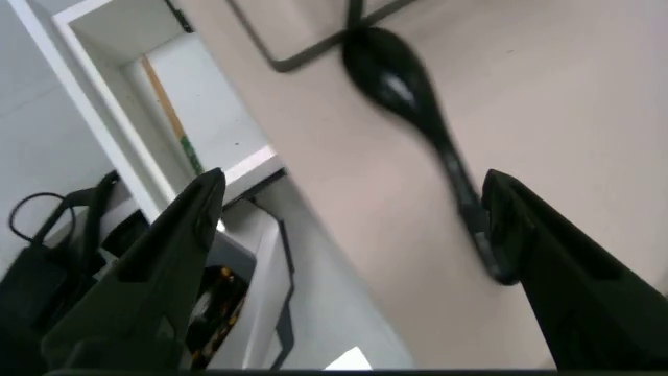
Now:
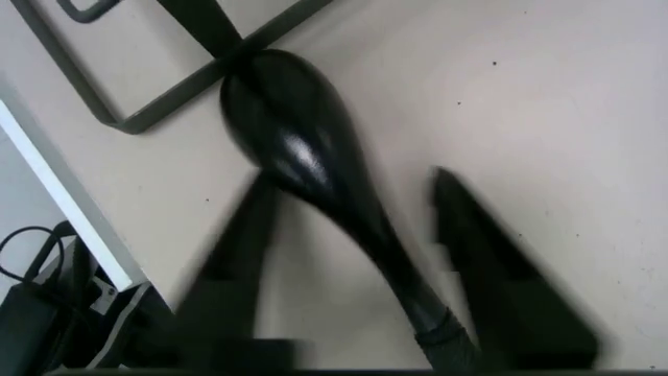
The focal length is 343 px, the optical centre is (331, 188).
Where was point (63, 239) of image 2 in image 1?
[74, 208]
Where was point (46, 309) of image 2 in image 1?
[56, 271]
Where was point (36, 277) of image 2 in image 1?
[45, 240]
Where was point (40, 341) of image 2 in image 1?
[47, 301]
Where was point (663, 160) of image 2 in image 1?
[600, 104]
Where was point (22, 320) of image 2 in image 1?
[32, 280]
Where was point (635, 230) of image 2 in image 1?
[585, 140]
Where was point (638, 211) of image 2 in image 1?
[587, 129]
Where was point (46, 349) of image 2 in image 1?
[52, 310]
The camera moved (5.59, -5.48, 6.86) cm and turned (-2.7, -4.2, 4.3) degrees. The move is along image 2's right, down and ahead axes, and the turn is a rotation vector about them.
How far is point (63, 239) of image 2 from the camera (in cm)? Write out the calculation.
Same point in image 1: (74, 208)
Lens distortion: small
With the camera's turn undone = (74, 208) rotated by (2.7, 4.2, -4.3) degrees = (113, 209)
Disparity in x = 113 - 63 = 50 px
Pixels from centre = 113 - 331 = -218 px
Depth = (focal length * move right - pixels from centre * move ahead) / disparity = (343 * 5.59 - (-218) * 6.86) / 50 = (1917.37 - (-1495.48)) / 50 = 3412.85 / 50 = 68.3 cm
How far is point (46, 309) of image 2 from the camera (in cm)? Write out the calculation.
Same point in image 1: (56, 271)
Lens distortion: small
With the camera's turn undone = (56, 271) rotated by (2.7, 4.2, -4.3) degrees = (104, 268)
Disparity in x = 104 - 46 = 58 px
Pixels from centre = 104 - 331 = -227 px
Depth = (focal length * move right - pixels from centre * move ahead) / disparity = (343 * 5.59 - (-227) * 6.86) / 58 = (1917.37 - (-1557.22)) / 58 = 3474.59 / 58 = 59.9 cm
